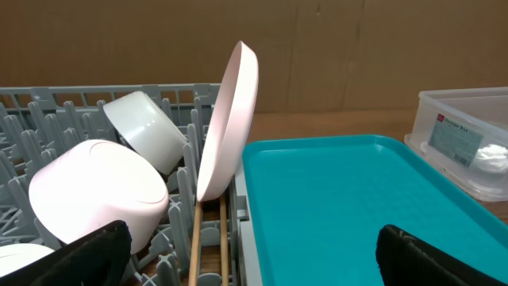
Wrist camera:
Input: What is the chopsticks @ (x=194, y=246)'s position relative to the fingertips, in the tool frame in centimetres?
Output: Roughly 5.8 cm left, 12.9 cm down and 11.1 cm forward.
